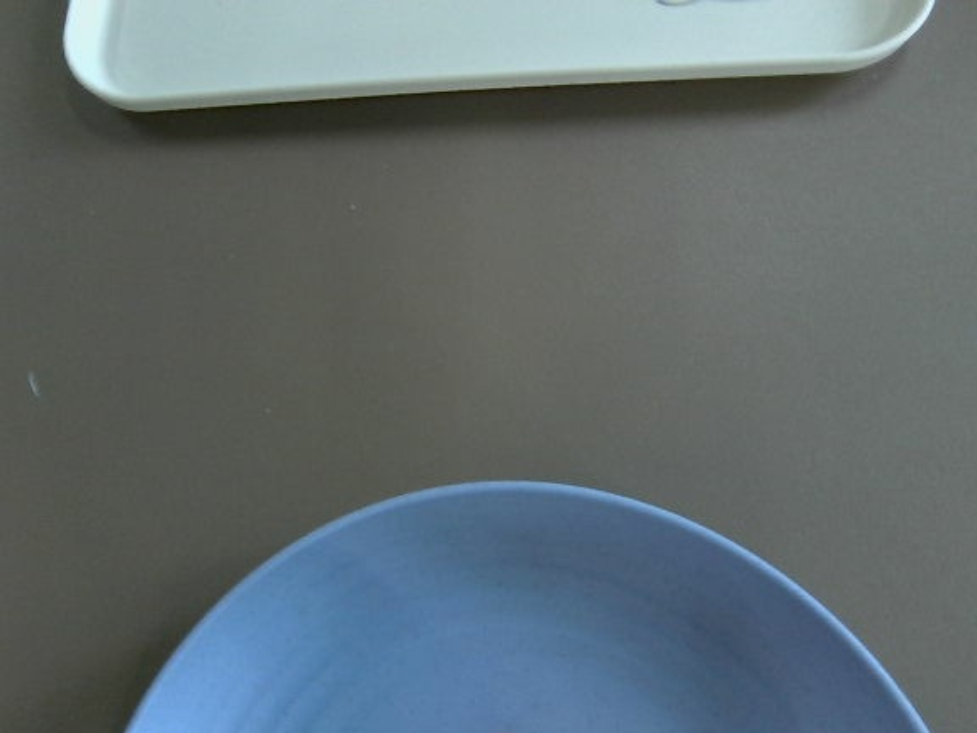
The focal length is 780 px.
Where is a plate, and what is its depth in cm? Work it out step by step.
Pixel: (146, 55)
Endpoints: (66, 55), (887, 55)
Size in pixels = 887 - 66 = 821 px
Physical size ≈ 28.9 cm
Distance from the camera = focal length · physical size / size in pixels = 780 · 28.9 / 821 = 27.5 cm
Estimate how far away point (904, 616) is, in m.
0.223
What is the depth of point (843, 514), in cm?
23.2
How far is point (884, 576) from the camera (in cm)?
22.7
